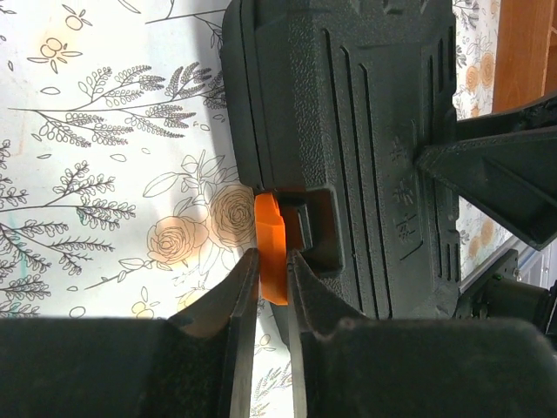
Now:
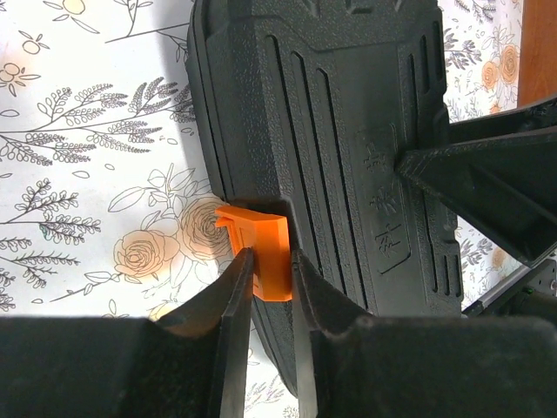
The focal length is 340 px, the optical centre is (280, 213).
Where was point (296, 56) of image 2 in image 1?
[342, 50]
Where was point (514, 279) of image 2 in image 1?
[485, 268]
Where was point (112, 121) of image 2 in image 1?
[150, 104]
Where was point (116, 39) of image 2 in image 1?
[155, 21]
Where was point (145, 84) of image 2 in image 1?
[182, 68]
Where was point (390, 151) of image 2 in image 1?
[413, 144]
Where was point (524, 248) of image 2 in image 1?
[531, 234]
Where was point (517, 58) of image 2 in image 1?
[493, 65]
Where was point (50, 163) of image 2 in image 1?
[89, 145]
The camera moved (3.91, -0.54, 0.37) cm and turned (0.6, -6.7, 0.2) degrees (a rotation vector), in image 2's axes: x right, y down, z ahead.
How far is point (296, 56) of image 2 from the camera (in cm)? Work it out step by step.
Match in image 1: (342, 50)
Lens distortion: small
With the camera's turn undone = (342, 50) rotated by (-0.6, 6.7, -0.2) degrees = (383, 49)
Disparity in x = 383 - 296 = 87 px
Pixels from centre = 383 - 280 = 103 px
Depth = (focal length * move right - pixels from centre * move ahead) / disparity = (340 * 3.91 - 103 * 0.37) / 87 = (1329.4 - 38.11) / 87 = 1291.29 / 87 = 14.8 cm
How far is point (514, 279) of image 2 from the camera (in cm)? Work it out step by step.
Match in image 1: (485, 268)
Lens distortion: small
With the camera's turn undone = (485, 268) rotated by (-0.6, 6.7, -0.2) degrees = (544, 276)
Disparity in x = 544 - 514 = 30 px
Pixels from centre = 544 - 280 = 264 px
Depth = (focal length * move right - pixels from centre * move ahead) / disparity = (340 * 3.91 - 264 * 0.37) / 30 = (1329.4 - 97.68) / 30 = 1231.72 / 30 = 41.1 cm
